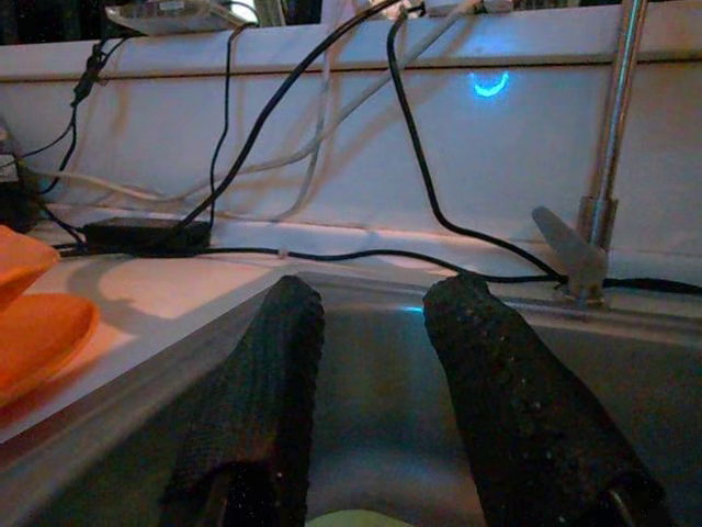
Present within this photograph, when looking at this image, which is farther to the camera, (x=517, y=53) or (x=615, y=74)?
(x=517, y=53)

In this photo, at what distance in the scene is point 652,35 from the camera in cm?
32.6

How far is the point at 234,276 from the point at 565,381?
1.273 feet

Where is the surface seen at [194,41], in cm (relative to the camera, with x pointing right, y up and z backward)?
(-16.5, 23.0, -45.9)

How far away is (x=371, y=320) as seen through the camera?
1.209ft

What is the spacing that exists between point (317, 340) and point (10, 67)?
2.200 ft

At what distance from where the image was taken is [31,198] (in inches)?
22.69

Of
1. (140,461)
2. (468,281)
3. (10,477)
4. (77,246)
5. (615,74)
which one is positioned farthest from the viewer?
(77,246)

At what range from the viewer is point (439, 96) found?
15.81 inches

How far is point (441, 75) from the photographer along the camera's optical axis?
0.397 metres

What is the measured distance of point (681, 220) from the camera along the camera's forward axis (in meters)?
0.377

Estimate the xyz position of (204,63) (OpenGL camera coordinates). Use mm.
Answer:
(-156, 208, -461)

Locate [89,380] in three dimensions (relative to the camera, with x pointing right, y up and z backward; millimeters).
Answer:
(-146, -67, -243)

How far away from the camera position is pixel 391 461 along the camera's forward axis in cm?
37.7

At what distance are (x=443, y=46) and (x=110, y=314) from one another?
34.9cm

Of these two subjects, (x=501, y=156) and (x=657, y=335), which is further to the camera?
(x=501, y=156)

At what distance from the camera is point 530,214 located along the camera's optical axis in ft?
1.332

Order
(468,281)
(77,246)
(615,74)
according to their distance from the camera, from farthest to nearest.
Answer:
(77,246)
(615,74)
(468,281)

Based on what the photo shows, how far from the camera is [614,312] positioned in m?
0.347

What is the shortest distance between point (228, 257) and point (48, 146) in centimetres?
31.9

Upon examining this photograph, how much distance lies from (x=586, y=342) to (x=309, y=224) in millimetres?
293

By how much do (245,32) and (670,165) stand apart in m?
0.410

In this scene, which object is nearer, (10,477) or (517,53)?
(10,477)
